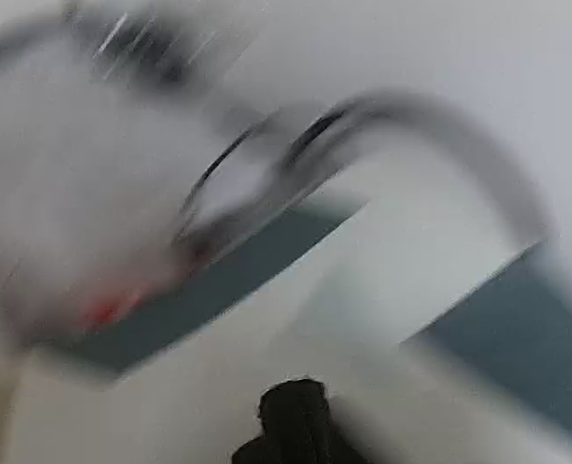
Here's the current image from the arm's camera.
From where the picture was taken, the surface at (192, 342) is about 235 millimeters away.
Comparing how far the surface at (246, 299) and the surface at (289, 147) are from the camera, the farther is the surface at (289, 147).
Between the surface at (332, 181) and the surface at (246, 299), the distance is 93 millimeters.
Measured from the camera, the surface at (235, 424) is 208 millimeters away.
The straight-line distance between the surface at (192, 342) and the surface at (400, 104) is 180 millimeters.
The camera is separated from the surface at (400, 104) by 344 millimeters.
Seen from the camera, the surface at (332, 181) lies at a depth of 324 millimeters.
